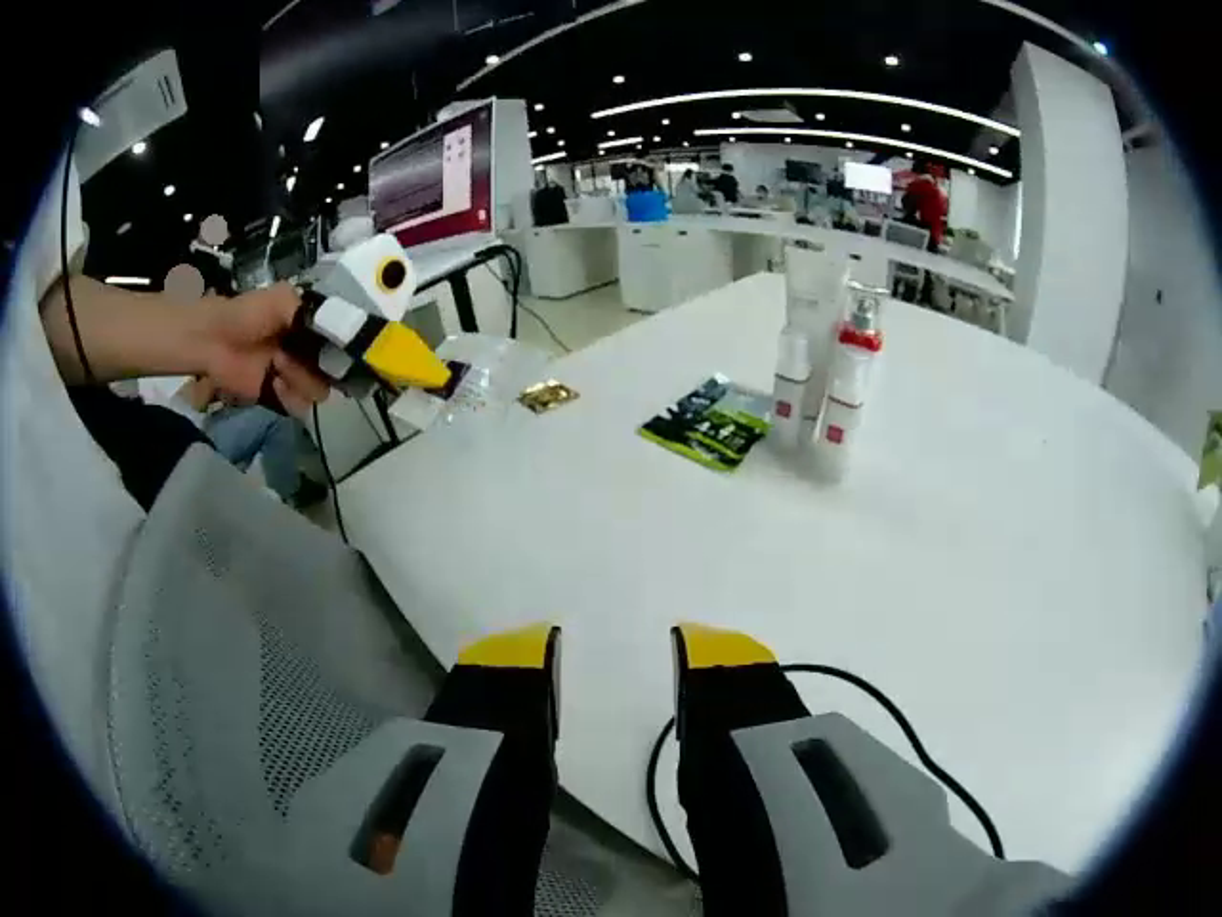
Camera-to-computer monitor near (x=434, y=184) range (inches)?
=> Around 19.6 inches.
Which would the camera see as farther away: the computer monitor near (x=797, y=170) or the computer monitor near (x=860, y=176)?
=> The computer monitor near (x=797, y=170), I'd say.
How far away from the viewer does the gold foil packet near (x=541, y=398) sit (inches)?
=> It's 19.1 inches away.
